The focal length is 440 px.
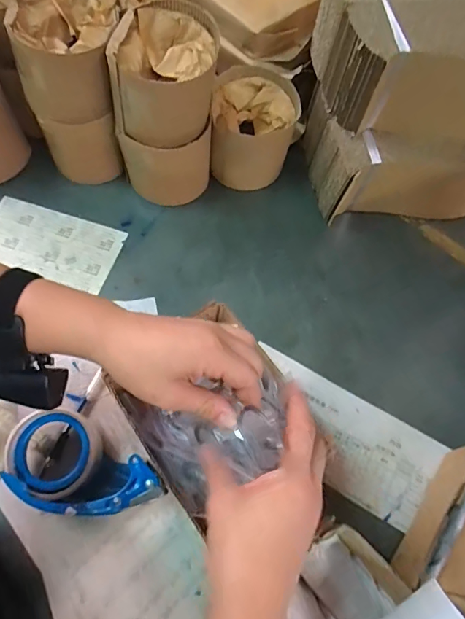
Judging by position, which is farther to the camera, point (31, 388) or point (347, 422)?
point (347, 422)

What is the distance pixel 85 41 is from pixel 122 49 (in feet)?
0.171

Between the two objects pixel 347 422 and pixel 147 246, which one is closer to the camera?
pixel 347 422

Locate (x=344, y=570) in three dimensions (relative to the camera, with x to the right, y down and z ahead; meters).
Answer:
(0.101, 0.236, 0.412)

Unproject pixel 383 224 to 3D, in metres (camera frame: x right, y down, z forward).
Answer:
(0.209, -0.118, 0.612)

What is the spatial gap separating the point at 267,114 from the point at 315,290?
0.245 meters

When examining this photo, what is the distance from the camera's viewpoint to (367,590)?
16.07 inches

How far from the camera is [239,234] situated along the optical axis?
593 mm

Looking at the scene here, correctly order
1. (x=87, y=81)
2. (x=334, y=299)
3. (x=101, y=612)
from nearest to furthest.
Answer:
1. (x=101, y=612)
2. (x=87, y=81)
3. (x=334, y=299)

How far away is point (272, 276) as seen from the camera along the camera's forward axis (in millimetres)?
574

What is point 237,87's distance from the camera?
1.899ft

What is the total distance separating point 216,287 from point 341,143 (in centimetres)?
24.0

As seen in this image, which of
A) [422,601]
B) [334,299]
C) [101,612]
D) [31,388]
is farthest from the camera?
[334,299]

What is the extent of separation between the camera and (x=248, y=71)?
1.878ft

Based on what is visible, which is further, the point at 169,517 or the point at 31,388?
the point at 169,517

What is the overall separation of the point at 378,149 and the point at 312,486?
0.406 m

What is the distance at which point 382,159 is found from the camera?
1.754ft

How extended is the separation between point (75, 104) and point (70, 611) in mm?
542

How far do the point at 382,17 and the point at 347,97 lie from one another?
0.275 feet

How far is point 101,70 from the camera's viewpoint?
0.462 metres

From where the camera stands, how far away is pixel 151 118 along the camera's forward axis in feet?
1.604

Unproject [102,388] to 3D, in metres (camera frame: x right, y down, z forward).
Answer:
(-0.149, 0.091, 0.501)

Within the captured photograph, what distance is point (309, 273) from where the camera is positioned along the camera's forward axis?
22.75 inches
